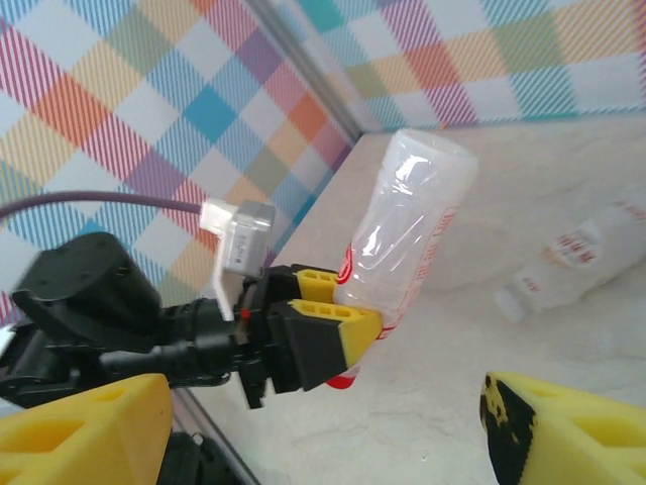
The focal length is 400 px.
Question: Distance, please: fingertips to the red label at pixel (344, 275). Give it in cm. No need to be exact. Number only.
Answer: 18

